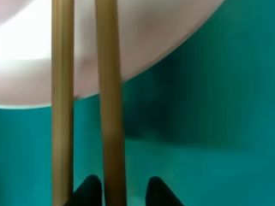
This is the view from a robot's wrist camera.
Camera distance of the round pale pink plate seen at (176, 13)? About 9.8cm.
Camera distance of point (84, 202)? About 7.3cm.
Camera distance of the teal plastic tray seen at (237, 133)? About 11.3cm.
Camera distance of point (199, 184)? About 12.0cm.
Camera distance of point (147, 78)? About 11.2cm.
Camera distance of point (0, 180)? About 13.2cm.
